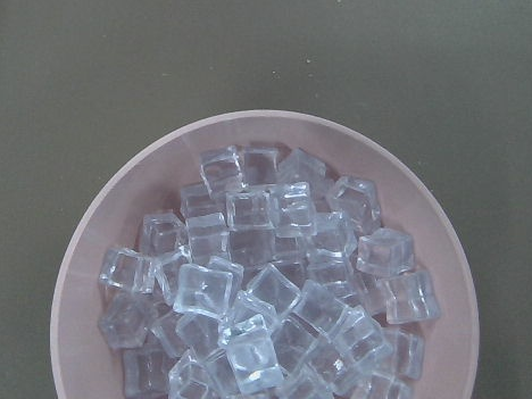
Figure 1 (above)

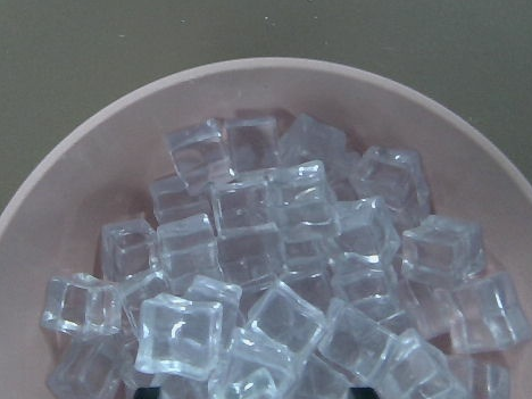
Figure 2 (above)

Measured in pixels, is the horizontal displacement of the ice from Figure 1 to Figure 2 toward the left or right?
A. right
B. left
B

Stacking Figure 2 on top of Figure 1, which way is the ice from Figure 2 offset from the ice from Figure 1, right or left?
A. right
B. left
B

